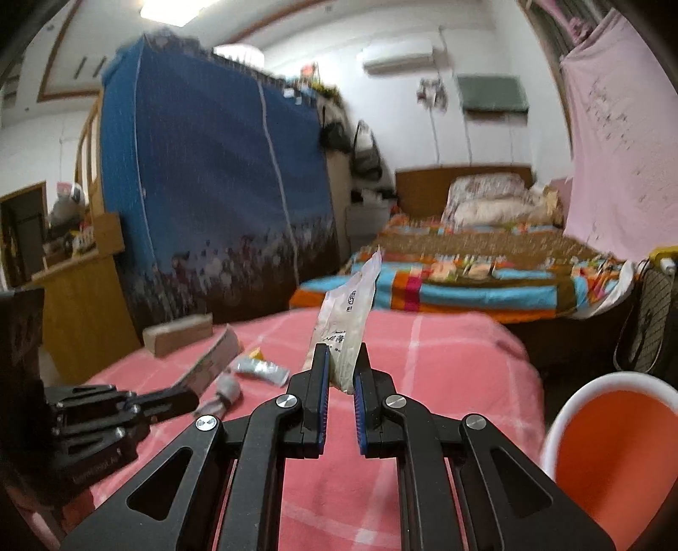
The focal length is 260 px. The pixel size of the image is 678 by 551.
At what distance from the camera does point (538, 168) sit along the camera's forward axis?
1.735 metres

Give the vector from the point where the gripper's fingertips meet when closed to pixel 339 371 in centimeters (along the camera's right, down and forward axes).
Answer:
(0.0, -0.1, -2.9)

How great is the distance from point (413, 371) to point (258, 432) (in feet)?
0.657

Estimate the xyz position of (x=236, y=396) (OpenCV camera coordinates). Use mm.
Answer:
(-97, 110, 224)

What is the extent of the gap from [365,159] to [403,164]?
1.270 ft

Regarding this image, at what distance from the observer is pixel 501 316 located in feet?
1.871

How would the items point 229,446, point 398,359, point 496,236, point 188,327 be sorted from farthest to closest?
point 496,236
point 188,327
point 398,359
point 229,446

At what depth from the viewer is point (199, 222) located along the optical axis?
35.08 inches

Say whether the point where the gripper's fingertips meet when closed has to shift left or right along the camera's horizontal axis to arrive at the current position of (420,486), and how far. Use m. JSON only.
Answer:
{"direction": "right", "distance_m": 0.018}

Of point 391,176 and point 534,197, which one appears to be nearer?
point 534,197

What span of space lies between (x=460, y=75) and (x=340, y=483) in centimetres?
297.7

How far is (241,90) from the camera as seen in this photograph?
1.017 metres

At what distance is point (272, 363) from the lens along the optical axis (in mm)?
270

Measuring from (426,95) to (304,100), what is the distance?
1.333m

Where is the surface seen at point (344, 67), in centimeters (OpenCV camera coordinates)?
(9.0, -243.1, 219.3)

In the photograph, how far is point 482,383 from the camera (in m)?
0.195

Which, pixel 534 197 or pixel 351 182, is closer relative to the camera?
pixel 534 197

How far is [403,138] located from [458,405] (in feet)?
8.843

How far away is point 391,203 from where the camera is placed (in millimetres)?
2268

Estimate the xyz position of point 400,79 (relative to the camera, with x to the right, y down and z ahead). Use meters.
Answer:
(0.671, -2.126, 2.045)

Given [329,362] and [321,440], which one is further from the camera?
[329,362]

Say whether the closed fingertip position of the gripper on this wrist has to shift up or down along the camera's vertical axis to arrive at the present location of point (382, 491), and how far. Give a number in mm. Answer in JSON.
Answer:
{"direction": "down", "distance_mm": 93}

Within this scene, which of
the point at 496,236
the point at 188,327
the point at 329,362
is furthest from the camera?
the point at 496,236

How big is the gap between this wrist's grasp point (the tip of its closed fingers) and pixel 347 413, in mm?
97

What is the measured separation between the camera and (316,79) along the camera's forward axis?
7.664ft

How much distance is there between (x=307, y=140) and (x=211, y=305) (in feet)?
4.329

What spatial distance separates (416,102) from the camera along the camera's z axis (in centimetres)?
209.5
